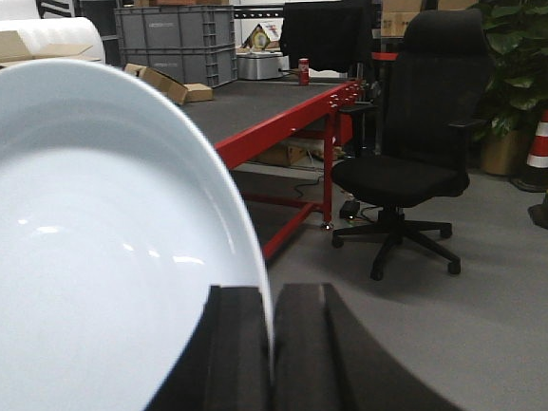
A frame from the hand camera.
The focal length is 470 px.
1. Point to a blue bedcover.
not in this picture
2. How far into the scene is the plate at [88, 262], counting from the camera? Roughly is fine. Don't use digits.
seventeen centimetres
